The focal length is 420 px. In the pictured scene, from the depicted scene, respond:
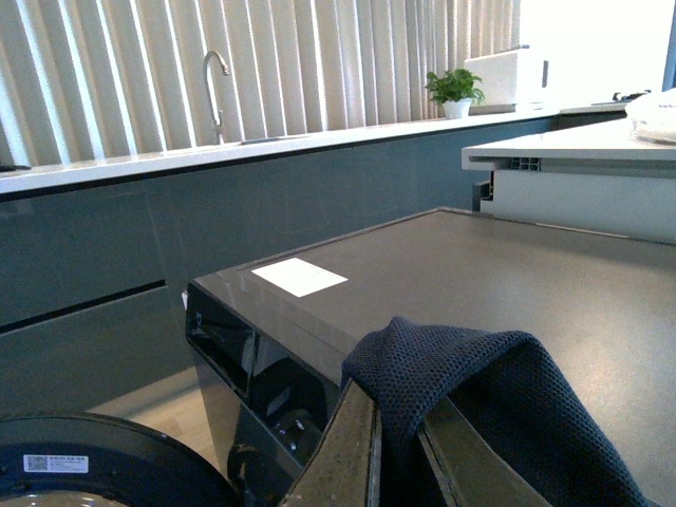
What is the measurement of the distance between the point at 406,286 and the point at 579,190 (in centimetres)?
36.4

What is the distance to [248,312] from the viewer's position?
454mm

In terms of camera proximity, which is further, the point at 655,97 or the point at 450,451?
the point at 655,97

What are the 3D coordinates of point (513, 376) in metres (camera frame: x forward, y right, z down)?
(0.090, 0.038, 0.025)

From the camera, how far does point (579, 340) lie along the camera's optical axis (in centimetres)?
34.8

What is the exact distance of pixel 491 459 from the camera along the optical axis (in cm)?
6.5

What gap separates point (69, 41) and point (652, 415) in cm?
188.9

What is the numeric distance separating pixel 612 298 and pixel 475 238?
24.4 cm

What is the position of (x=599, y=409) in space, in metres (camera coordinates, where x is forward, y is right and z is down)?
(0.268, 0.168, 0.097)

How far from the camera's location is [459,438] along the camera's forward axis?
0.07 m

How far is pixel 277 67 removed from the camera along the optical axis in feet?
6.76

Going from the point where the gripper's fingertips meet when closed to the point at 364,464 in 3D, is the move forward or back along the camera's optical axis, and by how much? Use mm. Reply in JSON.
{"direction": "back", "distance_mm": 37}

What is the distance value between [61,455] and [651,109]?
3.177 feet

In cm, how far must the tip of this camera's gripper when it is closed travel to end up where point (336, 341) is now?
28.3

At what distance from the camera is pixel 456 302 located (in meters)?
0.44

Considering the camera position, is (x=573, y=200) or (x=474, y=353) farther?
(x=573, y=200)

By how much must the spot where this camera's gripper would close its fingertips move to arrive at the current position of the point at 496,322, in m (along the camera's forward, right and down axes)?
(0.289, 0.139, 0.037)

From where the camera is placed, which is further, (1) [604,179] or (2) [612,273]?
(1) [604,179]

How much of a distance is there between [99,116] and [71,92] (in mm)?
118

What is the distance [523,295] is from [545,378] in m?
0.38

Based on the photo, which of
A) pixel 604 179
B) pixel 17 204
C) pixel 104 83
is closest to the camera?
pixel 604 179

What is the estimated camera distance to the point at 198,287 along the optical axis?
0.53m

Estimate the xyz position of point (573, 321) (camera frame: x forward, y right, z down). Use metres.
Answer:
(0.378, 0.212, 0.057)

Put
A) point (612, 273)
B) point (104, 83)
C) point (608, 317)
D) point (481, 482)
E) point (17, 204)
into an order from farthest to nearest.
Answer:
point (104, 83), point (17, 204), point (612, 273), point (608, 317), point (481, 482)

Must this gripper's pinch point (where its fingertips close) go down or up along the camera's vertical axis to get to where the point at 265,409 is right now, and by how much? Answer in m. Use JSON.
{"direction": "down", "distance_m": 0.130}

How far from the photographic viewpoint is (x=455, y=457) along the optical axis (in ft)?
0.21

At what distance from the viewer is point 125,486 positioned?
52.3 cm
